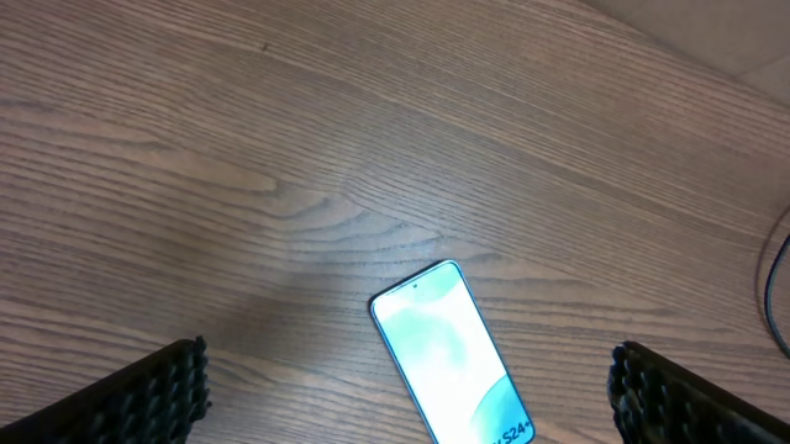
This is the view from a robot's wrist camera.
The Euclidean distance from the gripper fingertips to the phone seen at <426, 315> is 207 mm.
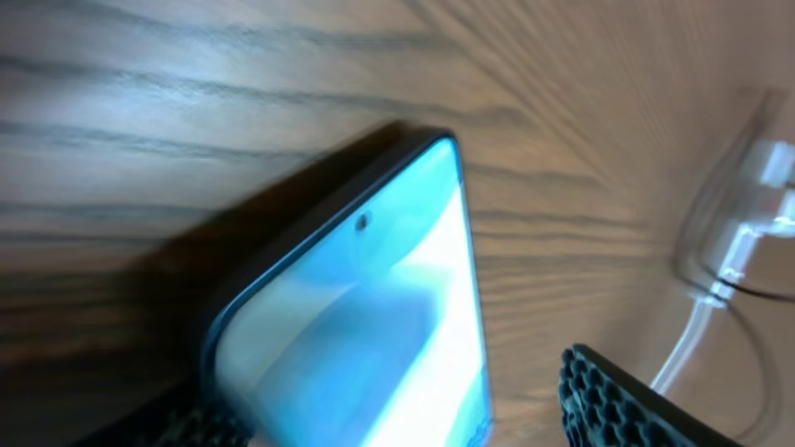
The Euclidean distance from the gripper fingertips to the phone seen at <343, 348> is 13 mm.
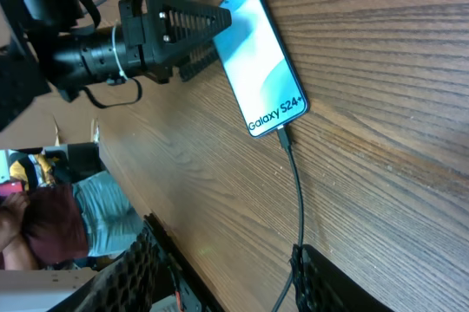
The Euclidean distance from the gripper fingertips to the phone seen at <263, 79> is 241 mm.
